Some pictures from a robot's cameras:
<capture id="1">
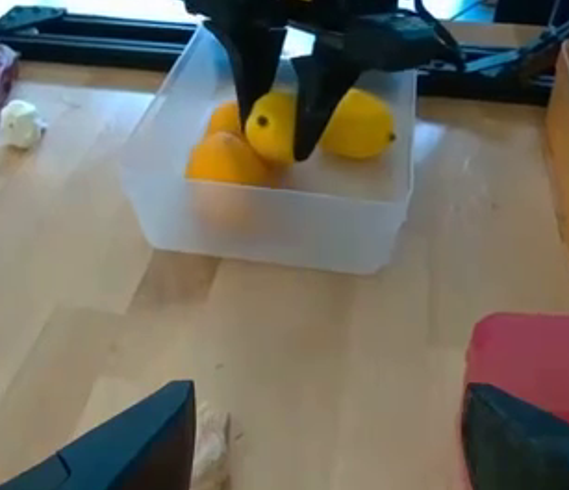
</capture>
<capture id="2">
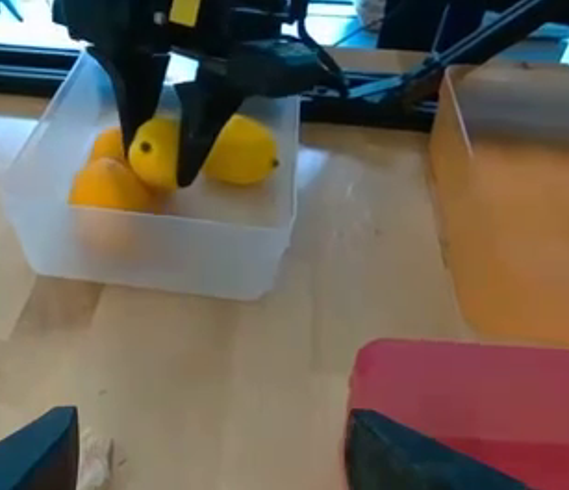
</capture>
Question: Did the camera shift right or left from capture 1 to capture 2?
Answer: right

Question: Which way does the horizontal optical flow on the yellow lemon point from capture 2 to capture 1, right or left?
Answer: right

